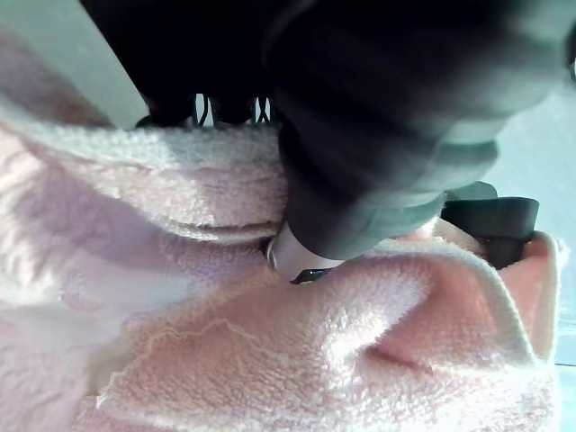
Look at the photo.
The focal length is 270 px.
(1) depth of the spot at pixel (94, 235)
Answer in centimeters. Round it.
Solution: 13 centimeters
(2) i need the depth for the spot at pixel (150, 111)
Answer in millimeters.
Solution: 95 millimeters
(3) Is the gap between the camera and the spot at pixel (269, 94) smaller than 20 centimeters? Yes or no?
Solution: Yes
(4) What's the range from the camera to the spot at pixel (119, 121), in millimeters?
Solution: 134 millimeters
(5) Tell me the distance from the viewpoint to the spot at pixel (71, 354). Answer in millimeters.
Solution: 123 millimeters
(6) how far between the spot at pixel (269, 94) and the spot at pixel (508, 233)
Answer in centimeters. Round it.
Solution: 12 centimeters
